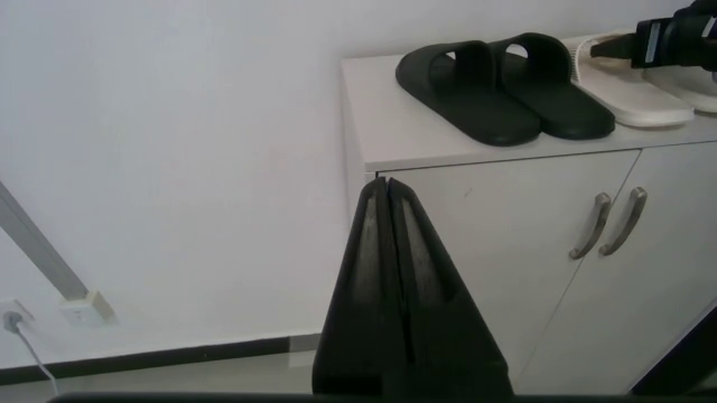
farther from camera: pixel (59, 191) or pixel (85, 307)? pixel (85, 307)
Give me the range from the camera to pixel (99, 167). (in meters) 0.619
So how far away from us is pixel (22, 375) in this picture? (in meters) 0.933
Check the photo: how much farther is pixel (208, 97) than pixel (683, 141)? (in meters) 0.216
